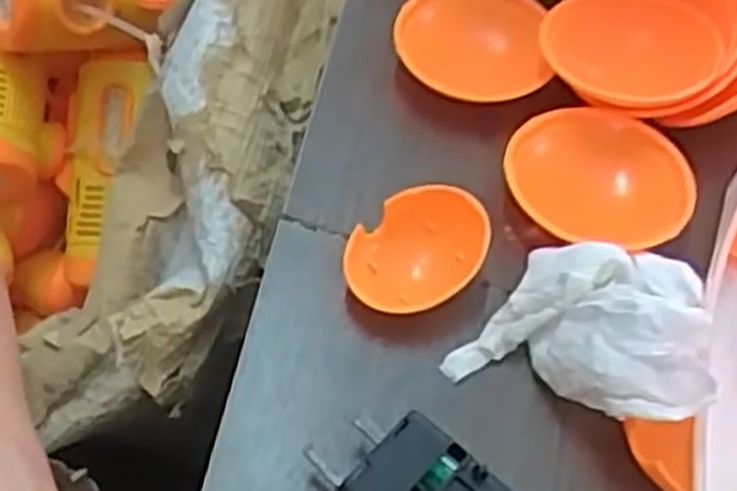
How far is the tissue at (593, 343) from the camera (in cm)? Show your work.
Opposite edges: (448, 353), (699, 412)
Physical size ~ 7.0 cm
Apparent size = sqrt((699 - 448)**2 + (412 - 353)**2) = 258 px
Focal length ~ 950 px
Depth = focal length * physical size / apparent size = 950 * 7.0 / 258 = 25.8 cm
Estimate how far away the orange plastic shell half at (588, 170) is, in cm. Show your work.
Opposite edges: (504, 179), (695, 179)
Physical size ~ 5.8 cm
Apparent size = 695 - 504 = 191 px
Depth = focal length * physical size / apparent size = 950 * 5.8 / 191 = 28.8 cm
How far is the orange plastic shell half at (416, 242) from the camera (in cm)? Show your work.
Opposite edges: (344, 248), (489, 248)
Physical size ~ 4.3 cm
Apparent size = 489 - 344 = 145 px
Depth = focal length * physical size / apparent size = 950 * 4.3 / 145 = 28.2 cm
